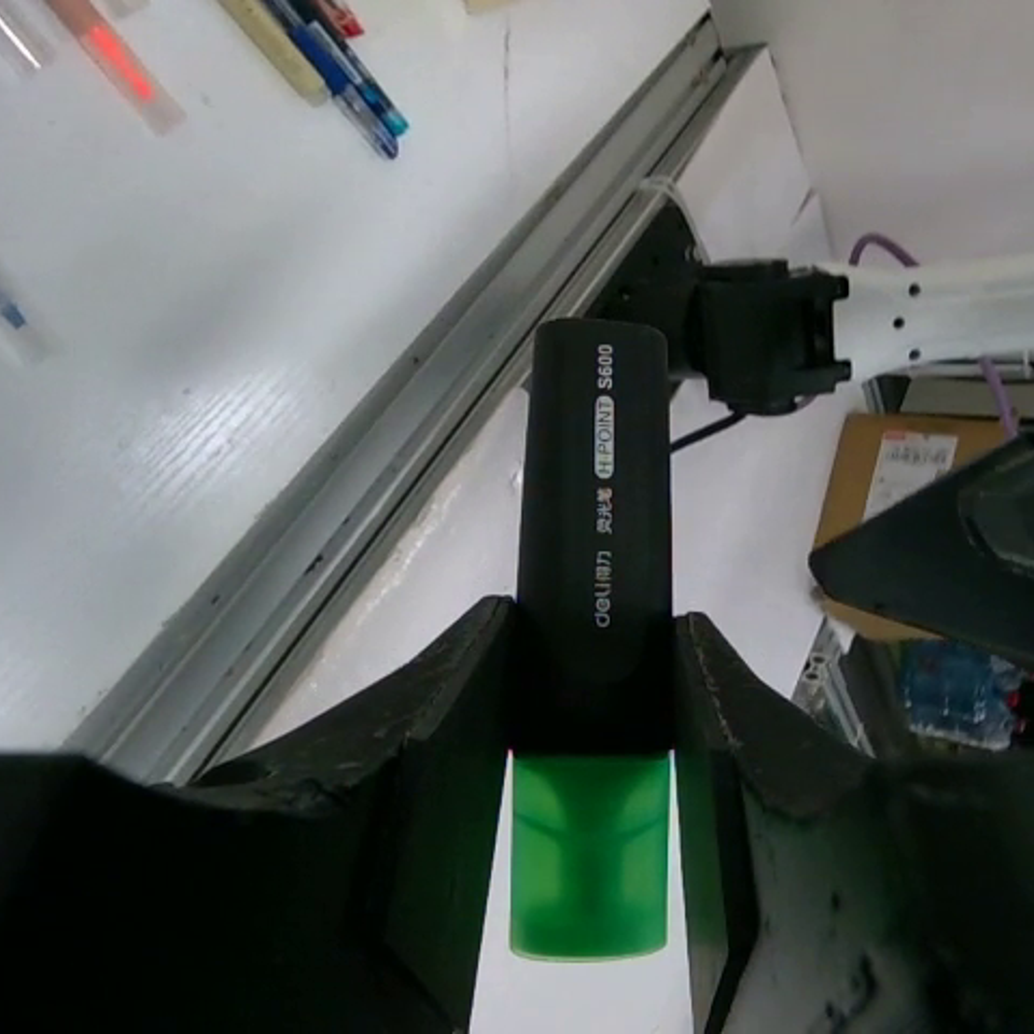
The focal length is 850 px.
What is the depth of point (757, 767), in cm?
7.6
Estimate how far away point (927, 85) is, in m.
0.65
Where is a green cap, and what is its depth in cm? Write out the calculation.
Position in the image: (589, 856)
Edges: (590, 759), (590, 959)
Size in pixels = 959 − 759 = 200 px
Actual size ≈ 3.0 cm
Distance from the camera = focal length × actual size ÷ size in pixels = 850 × 3.0 ÷ 200 = 12.8 cm
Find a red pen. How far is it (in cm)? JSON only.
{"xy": [110, 52], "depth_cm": 30.1}
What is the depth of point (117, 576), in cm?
32.8
